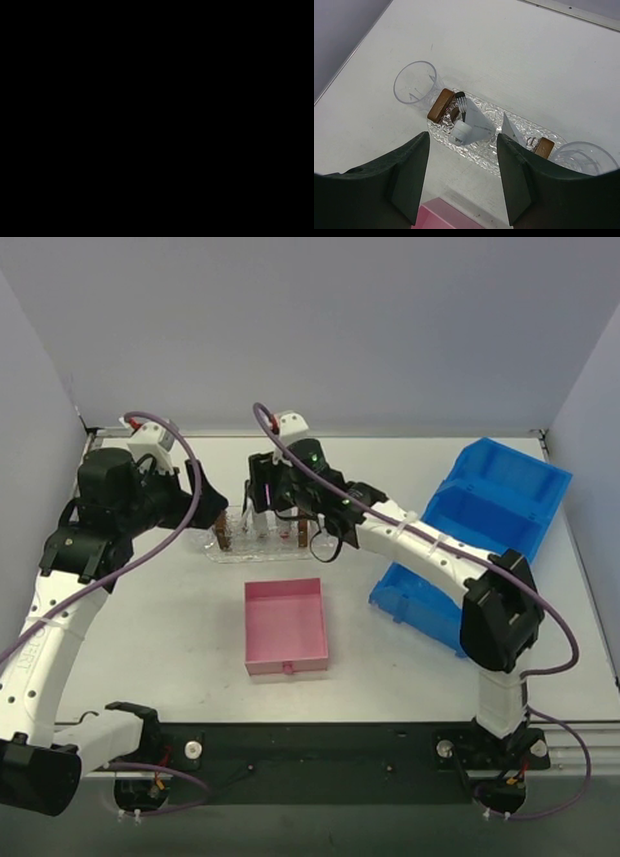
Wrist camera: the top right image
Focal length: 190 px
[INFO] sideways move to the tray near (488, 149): right: 4.5 centimeters
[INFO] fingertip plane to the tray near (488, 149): 9.3 centimeters
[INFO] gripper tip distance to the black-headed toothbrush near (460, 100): 4.7 centimeters
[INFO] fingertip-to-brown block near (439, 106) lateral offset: left: 4.0 centimeters
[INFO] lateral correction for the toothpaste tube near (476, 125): right: 1.5 centimeters
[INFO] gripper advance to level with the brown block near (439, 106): 12.6 centimeters
